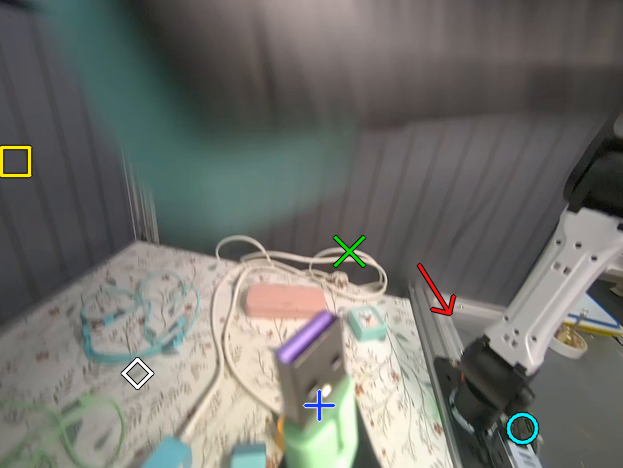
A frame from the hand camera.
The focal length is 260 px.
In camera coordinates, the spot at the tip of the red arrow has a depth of 626 mm.
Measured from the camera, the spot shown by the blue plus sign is 73 mm away.
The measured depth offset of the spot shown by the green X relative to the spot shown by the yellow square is 226 mm.
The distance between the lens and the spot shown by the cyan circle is 408 mm.
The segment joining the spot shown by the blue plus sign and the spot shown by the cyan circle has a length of 542 mm.
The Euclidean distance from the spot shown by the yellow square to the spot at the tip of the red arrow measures 881 mm.
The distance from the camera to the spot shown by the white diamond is 410 mm.
